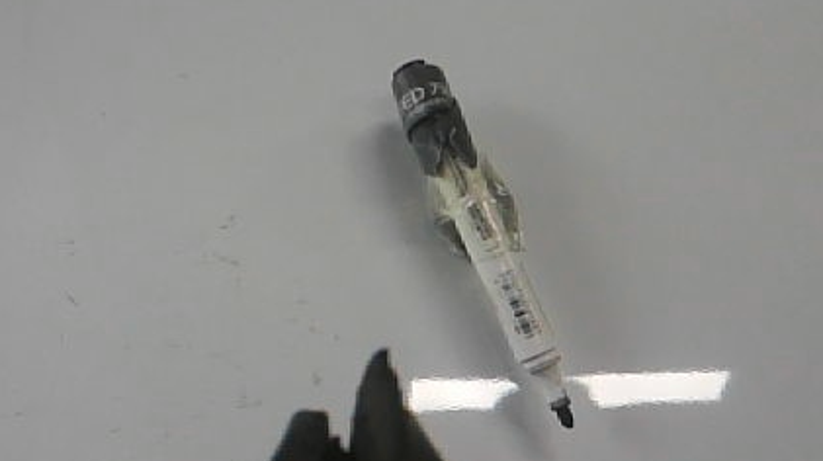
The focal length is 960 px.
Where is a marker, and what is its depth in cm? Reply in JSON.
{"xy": [483, 233], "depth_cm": 32.7}
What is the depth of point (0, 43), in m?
0.37
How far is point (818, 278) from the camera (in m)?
0.34
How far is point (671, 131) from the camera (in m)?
0.36
